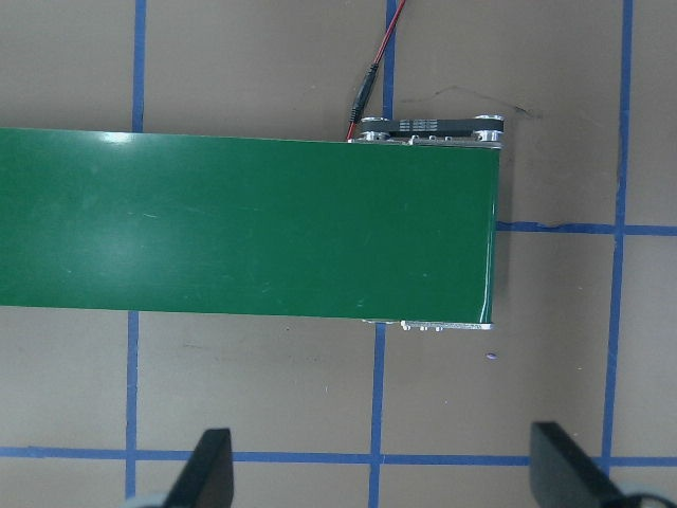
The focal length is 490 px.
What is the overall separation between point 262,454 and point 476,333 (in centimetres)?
24.7

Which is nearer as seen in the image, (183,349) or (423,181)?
(423,181)

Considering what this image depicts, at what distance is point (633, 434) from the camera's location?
503mm

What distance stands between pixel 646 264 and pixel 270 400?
1.330ft

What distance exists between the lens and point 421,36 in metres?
0.479

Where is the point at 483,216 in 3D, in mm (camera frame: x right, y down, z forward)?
(122, -32, 423)

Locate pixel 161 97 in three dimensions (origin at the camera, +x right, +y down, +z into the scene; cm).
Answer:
(-17.6, -15.1, 47.4)

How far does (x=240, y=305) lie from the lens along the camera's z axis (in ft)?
1.372

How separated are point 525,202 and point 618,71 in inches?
6.31

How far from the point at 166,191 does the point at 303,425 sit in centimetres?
26.3

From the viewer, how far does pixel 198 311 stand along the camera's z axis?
417mm

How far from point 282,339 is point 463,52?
33.5 cm

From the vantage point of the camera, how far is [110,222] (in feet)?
1.361

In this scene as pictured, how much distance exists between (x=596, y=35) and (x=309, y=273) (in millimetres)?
371

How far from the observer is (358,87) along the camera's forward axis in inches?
18.85

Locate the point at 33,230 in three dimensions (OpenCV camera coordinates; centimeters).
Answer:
(-26.2, -2.0, 41.2)

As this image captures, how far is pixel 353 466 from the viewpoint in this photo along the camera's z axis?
0.496 m

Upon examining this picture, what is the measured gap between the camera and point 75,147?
1.347ft

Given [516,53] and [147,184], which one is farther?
[516,53]

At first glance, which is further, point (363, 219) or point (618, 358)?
point (618, 358)

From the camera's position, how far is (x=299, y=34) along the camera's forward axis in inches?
18.70
